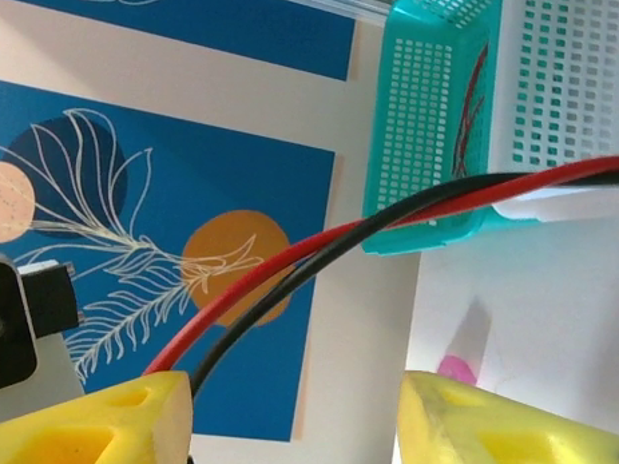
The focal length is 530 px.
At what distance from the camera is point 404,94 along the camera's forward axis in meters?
0.70

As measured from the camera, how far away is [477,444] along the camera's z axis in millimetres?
69

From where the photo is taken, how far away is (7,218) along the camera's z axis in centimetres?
64.4

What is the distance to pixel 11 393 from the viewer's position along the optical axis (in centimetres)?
16.8

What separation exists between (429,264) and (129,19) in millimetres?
523

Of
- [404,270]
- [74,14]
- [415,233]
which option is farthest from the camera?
[404,270]

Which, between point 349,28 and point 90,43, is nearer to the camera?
point 90,43

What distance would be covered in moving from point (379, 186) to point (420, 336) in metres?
0.20

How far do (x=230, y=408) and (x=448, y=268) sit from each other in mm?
343

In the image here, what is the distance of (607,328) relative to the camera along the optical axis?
0.43 metres

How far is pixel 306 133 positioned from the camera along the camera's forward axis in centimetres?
75.5

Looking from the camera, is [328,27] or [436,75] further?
[328,27]

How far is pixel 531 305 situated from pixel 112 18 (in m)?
0.62

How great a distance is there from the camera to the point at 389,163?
2.246 ft

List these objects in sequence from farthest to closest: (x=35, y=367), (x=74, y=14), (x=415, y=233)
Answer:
1. (x=74, y=14)
2. (x=415, y=233)
3. (x=35, y=367)

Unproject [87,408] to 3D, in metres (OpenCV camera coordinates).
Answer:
(-0.032, 0.026, 0.076)

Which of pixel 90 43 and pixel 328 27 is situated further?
pixel 328 27

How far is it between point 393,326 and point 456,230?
348mm

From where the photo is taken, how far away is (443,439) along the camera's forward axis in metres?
0.07

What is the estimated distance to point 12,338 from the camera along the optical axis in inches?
6.48

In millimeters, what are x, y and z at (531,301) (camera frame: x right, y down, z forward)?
(212, 66, 513)

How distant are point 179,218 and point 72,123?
0.19m

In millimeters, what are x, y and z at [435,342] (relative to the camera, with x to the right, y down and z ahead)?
(156, 137, 665)
